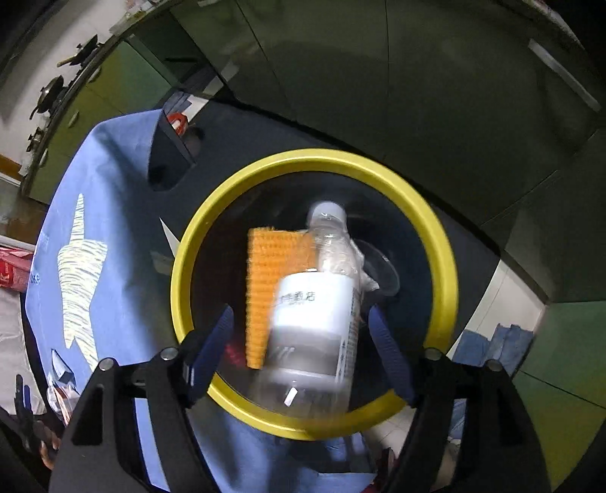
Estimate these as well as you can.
distance camera to the orange ridged wrapper: 198mm
round yellow-rimmed dark trash bin position in the image: 436,231
